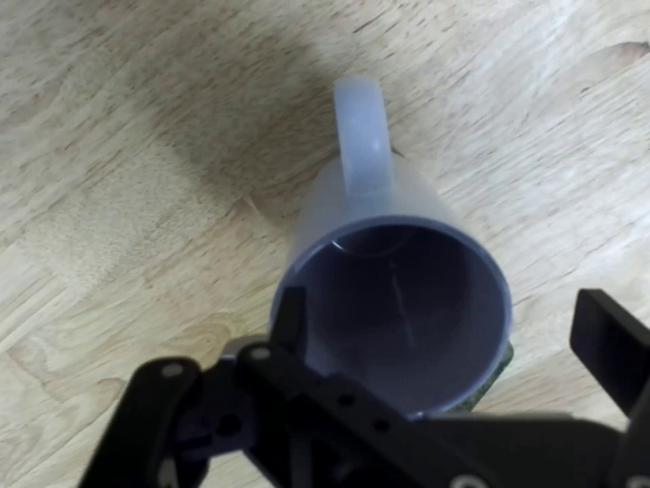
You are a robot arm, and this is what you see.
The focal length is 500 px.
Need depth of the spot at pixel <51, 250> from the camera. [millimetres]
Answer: 304 mm
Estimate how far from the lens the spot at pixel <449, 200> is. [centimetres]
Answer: 28.6 cm
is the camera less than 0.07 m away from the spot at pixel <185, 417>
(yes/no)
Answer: No
